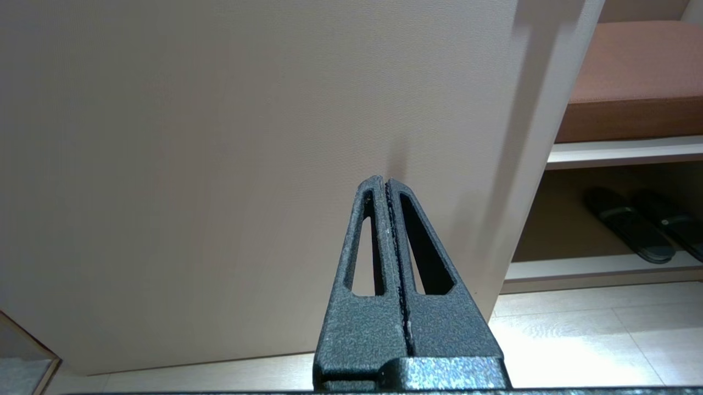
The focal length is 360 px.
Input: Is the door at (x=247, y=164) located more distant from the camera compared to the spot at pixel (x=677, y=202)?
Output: No
